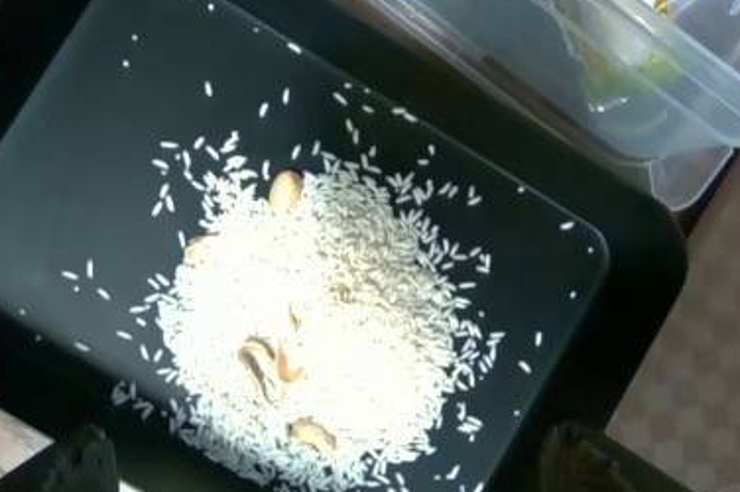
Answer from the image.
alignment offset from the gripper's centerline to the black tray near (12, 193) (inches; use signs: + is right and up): (-5.0, -1.1)
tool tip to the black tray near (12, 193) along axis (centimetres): 17.0
